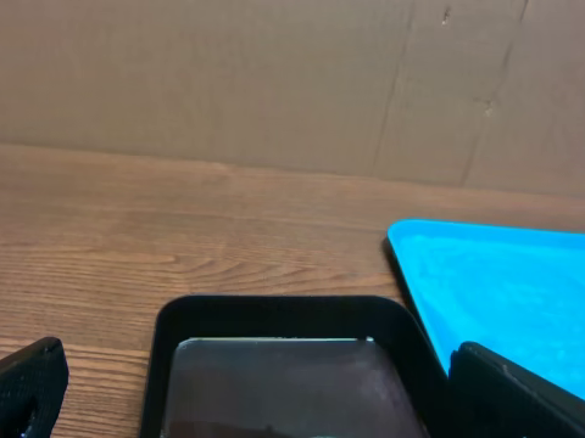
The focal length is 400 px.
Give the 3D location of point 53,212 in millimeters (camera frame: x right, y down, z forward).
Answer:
(-277, -8, 434)

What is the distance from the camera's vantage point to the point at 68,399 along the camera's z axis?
0.246 meters

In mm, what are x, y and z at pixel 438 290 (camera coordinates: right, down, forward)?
(141, 70, 399)

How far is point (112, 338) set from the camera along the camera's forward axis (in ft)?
0.963

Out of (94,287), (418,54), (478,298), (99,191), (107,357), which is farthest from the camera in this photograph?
(418,54)

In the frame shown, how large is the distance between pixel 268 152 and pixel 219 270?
0.912ft

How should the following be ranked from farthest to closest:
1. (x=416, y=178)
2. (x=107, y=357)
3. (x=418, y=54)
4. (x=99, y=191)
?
(x=416, y=178) > (x=418, y=54) > (x=99, y=191) > (x=107, y=357)

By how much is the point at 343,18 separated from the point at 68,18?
1.213 feet

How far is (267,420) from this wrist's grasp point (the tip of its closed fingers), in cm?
18.6

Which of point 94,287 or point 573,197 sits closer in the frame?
point 94,287

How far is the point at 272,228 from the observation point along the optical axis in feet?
1.532

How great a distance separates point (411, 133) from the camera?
610 mm

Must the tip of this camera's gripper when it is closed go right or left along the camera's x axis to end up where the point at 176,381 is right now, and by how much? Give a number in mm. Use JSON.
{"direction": "left", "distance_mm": 72}

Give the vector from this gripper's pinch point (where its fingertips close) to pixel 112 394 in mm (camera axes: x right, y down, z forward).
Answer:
(-111, 84, 160)

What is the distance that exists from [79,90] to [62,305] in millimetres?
376

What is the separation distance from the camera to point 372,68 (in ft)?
1.845

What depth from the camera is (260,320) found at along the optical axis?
30.4 centimetres

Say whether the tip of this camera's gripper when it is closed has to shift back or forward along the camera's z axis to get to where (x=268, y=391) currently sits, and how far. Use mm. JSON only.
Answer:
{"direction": "forward", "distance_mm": 178}

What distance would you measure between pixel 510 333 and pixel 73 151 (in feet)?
2.004

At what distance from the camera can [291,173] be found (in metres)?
0.615

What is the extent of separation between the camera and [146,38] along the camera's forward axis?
1.731 ft

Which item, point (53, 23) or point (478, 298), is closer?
point (478, 298)

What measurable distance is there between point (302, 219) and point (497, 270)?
0.221 m

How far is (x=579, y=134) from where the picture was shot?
2.040 ft

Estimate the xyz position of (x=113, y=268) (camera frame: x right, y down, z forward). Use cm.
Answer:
(-17.1, 4.7, 36.4)

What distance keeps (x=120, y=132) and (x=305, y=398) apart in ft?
1.610
